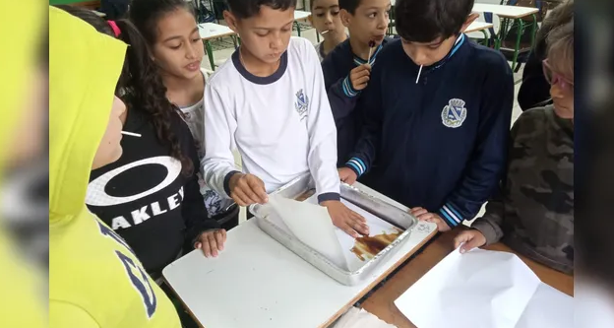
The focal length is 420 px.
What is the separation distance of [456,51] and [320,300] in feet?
2.20

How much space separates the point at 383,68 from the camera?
116 cm

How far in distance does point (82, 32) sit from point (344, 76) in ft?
3.99

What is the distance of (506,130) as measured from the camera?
99 cm

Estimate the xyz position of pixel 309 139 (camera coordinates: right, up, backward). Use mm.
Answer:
(7, 73, -1235)

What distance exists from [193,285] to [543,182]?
0.78 m

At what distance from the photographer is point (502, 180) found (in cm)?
104

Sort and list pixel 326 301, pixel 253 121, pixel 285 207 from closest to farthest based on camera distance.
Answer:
pixel 326 301, pixel 285 207, pixel 253 121

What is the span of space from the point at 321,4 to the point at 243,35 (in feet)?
2.67

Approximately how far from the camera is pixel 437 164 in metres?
1.11

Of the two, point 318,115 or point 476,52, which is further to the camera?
point 318,115

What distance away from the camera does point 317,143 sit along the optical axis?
1207 millimetres

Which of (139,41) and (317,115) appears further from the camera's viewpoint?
(317,115)

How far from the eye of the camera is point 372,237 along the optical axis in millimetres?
924

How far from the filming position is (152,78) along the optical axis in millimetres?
1012

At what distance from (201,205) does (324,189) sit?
1.11ft

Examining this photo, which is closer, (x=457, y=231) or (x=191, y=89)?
(x=457, y=231)

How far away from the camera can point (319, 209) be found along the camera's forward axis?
0.90 metres

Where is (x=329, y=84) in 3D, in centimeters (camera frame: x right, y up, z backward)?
(8, 28, -145)

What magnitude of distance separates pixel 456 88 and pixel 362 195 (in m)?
0.35

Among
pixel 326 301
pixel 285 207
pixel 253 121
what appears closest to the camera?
pixel 326 301

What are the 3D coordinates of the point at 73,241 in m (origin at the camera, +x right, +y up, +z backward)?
(-0.26, -0.09, -0.46)

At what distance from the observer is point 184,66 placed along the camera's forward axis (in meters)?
1.24
